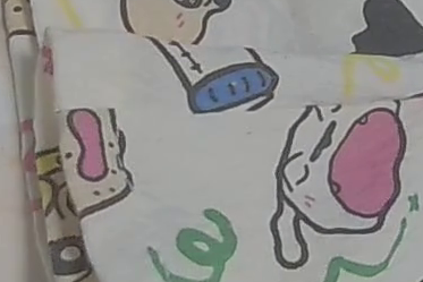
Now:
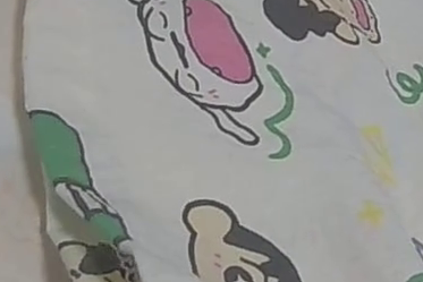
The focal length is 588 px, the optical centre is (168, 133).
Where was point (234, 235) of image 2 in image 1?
out of view
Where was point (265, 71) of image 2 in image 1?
out of view
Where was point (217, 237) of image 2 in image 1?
out of view
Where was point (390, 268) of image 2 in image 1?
out of view
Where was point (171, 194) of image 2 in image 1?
out of view
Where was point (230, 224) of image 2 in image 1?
out of view
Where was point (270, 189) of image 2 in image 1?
out of view
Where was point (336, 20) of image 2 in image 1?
out of view
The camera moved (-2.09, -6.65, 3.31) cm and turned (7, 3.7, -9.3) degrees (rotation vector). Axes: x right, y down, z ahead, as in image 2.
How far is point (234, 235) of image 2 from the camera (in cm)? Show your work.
Match in image 1: out of view, so can't triangulate
Estimated depth: about 13.8 cm
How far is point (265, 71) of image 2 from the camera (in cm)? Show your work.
Match in image 1: out of view, so can't triangulate
Estimated depth: about 16.9 cm
